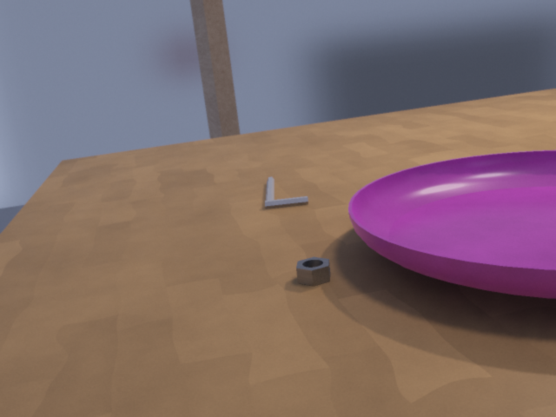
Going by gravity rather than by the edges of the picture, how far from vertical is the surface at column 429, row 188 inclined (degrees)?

55 degrees

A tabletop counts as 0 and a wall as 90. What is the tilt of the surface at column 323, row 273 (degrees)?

89 degrees

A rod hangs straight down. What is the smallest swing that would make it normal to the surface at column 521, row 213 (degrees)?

0 degrees

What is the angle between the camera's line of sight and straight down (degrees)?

74 degrees

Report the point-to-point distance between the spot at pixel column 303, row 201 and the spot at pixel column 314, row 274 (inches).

5.8 inches

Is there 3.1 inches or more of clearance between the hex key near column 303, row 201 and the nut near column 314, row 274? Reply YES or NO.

YES

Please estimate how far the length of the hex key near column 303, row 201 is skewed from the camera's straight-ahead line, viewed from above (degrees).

2 degrees

